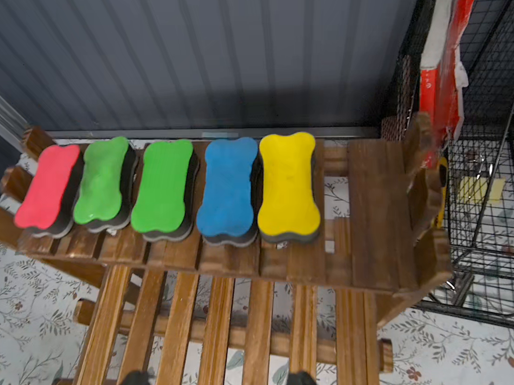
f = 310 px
**Across, is the blue eraser at (226,217) bigger than 0.02 m?**
yes

**Determine the length of the blue eraser at (226,217). Measure in m. Leave out the unit.**
0.071

**Please tell me how long the red eraser at (46,208) is. Measure in m. Leave out the unit.**
0.070

**Between the red eraser at (46,208) and the blue eraser at (226,217), what's the distance? Measure in m. Leave out the unit.**
0.140

**Which one is more distant from the lens: the blue eraser at (226,217) or the red eraser at (46,208)?**
red eraser

